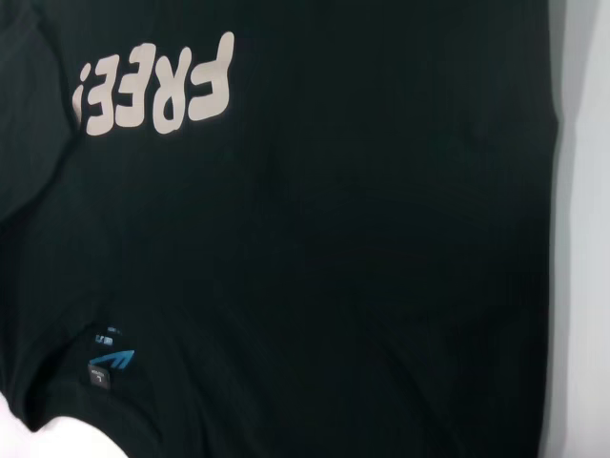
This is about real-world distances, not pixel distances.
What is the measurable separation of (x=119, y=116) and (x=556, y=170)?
0.285 metres

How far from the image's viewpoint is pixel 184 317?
310 millimetres

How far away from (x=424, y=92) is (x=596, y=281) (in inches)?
3.79

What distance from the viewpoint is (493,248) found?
0.204 meters

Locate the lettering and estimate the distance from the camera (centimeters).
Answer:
(160, 92), 35.4 centimeters

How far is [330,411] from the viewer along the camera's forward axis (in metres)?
0.240

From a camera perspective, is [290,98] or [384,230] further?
[290,98]

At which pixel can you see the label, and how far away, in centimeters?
[110,361], 34.8 centimeters

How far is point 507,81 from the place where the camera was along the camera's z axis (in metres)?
0.208

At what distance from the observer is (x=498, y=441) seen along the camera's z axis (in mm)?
195

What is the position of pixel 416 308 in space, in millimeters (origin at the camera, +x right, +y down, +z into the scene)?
(40, 30, 220)

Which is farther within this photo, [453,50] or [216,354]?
[216,354]

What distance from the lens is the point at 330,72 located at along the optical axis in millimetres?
265

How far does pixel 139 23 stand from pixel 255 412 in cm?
26.5

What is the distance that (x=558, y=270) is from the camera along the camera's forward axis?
19.2 centimetres

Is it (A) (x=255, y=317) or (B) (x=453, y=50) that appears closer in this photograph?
(B) (x=453, y=50)

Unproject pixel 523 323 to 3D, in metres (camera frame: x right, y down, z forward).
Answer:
(0.071, 0.031, 0.195)

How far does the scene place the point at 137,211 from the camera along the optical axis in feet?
1.160

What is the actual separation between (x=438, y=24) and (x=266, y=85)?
9.7cm
